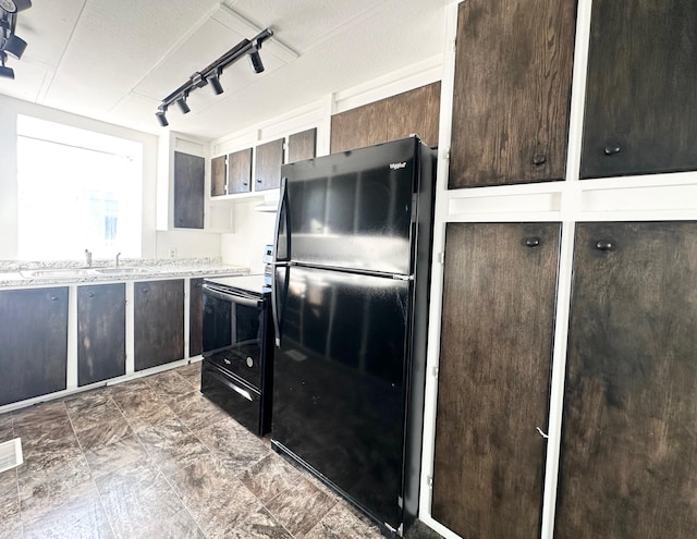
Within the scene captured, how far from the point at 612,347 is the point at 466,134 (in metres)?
0.95

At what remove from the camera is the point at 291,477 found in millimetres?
1825

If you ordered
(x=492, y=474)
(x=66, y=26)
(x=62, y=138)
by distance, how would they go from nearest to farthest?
(x=492, y=474), (x=66, y=26), (x=62, y=138)

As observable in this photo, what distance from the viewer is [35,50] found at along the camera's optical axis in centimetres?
191

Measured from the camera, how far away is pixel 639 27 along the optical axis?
976 mm

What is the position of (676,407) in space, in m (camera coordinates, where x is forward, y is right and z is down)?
(0.95, 0.98, 0.41)

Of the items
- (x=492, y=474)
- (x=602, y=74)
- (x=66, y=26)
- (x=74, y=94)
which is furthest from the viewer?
(x=74, y=94)

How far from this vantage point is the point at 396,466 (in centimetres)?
141

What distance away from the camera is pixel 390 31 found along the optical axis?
162 cm

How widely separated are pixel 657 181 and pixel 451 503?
4.84 ft

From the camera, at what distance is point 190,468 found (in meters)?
1.85

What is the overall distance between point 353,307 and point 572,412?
3.04ft

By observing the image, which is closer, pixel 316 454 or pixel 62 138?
pixel 316 454

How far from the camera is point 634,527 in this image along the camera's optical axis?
1013mm

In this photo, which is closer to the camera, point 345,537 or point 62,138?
point 345,537

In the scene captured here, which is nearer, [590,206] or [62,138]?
[590,206]

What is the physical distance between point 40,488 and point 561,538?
7.99 ft

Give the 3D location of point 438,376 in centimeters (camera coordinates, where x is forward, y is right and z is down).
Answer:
(146, 41, 49)

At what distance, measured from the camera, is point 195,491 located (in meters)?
1.69

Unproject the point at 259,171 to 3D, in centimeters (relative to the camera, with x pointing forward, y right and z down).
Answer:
(295, -82, -91)

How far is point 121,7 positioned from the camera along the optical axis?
1.53 metres

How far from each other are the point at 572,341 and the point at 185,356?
11.1ft

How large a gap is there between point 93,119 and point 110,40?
169 centimetres
